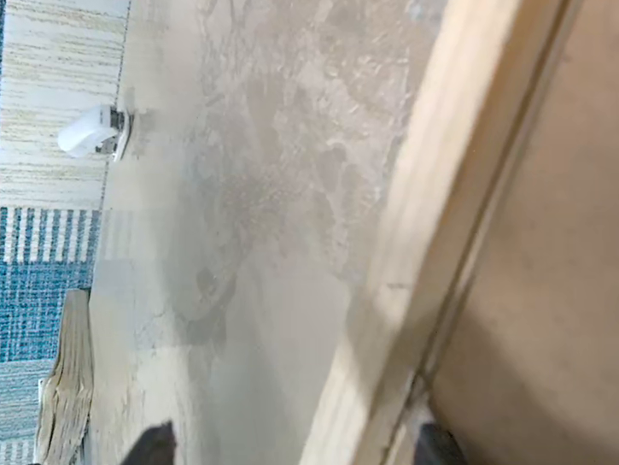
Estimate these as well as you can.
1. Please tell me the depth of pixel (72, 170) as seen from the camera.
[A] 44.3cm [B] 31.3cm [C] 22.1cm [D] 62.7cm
D
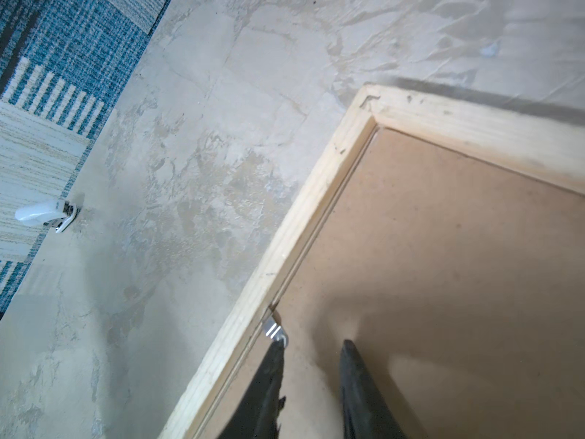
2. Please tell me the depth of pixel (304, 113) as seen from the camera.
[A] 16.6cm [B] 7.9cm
A
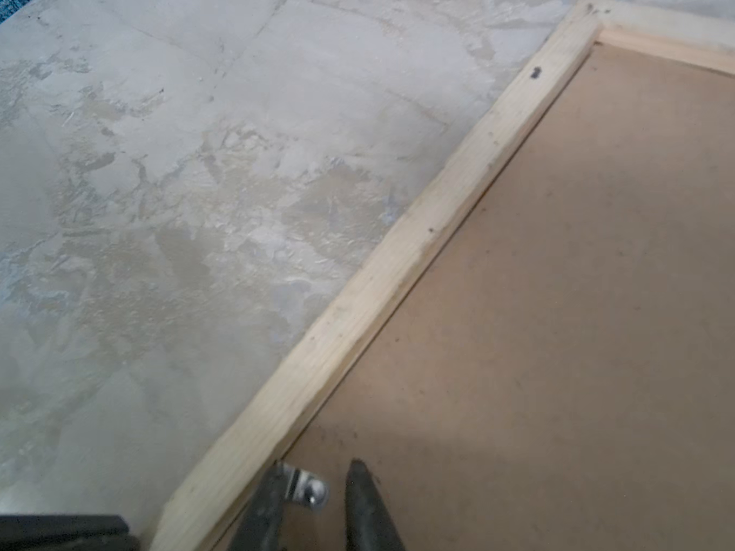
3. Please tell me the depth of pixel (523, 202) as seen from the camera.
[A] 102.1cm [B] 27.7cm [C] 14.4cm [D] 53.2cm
C
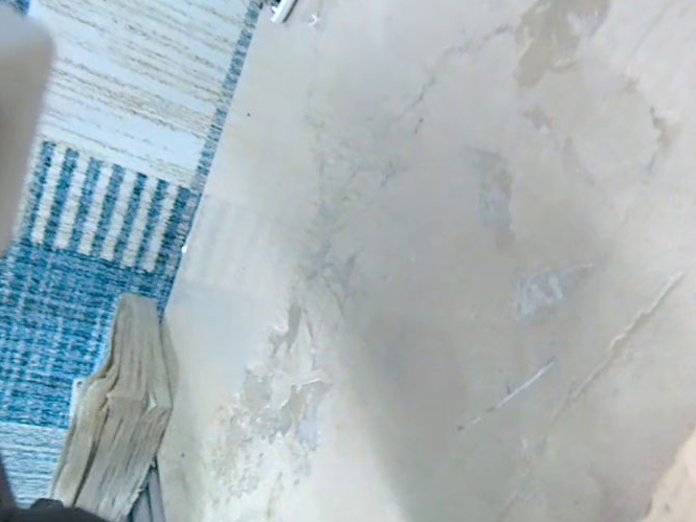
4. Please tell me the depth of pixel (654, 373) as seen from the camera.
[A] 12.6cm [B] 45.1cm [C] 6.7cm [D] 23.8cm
A
